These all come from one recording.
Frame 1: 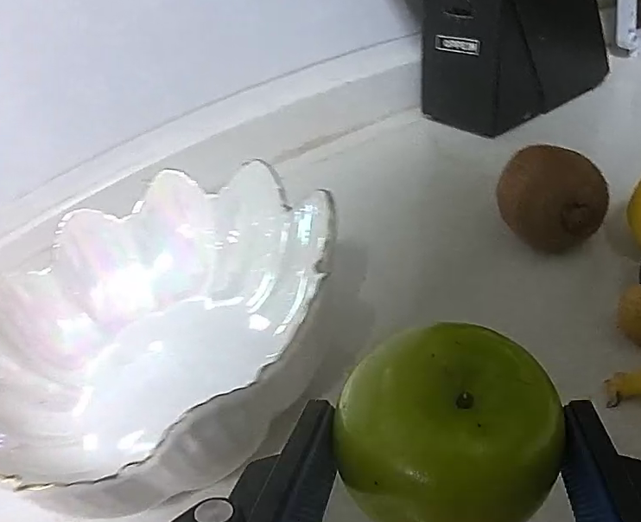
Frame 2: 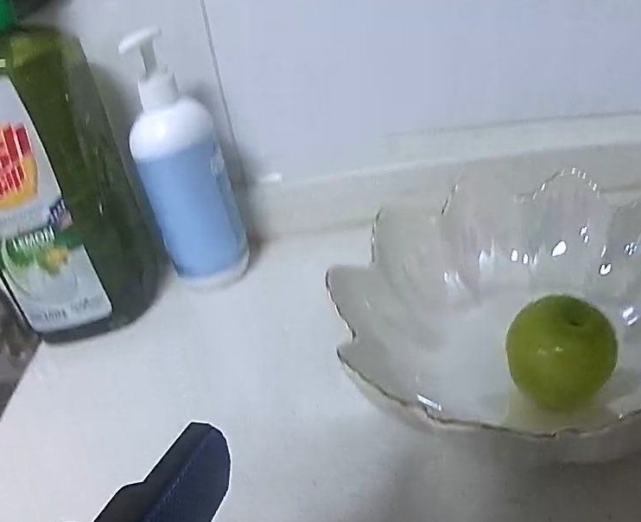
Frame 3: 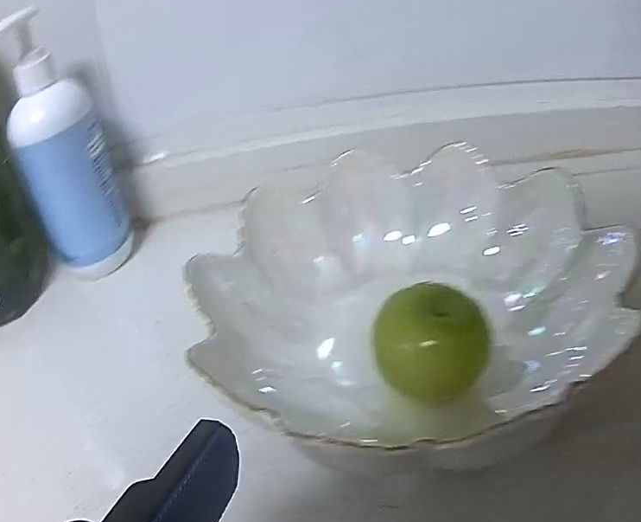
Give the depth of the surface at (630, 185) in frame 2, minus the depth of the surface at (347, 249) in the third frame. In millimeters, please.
86 millimetres
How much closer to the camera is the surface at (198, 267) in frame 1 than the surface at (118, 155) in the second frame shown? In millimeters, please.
81 millimetres
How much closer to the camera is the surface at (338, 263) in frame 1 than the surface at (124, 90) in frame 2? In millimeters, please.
89 millimetres
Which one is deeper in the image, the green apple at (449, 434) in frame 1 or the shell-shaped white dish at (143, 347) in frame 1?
the shell-shaped white dish
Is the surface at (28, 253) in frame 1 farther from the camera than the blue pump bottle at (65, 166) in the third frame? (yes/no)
yes
